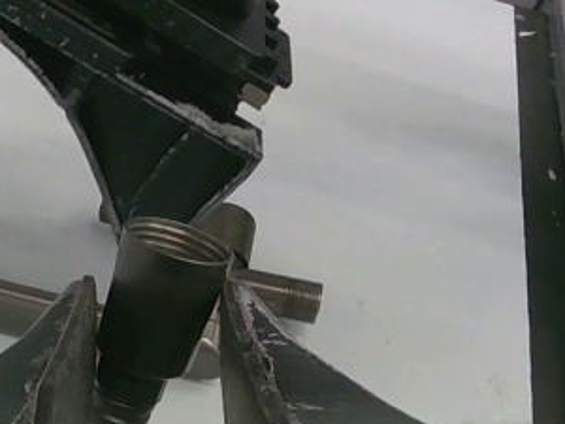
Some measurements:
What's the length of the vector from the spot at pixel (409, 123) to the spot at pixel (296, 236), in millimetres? 144
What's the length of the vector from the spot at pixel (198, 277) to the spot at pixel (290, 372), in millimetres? 42
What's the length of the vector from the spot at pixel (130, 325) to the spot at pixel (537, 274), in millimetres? 350
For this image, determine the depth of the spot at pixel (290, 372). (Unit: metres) 0.094
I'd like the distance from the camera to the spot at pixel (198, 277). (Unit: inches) 5.2
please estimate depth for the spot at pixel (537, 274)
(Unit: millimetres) 440
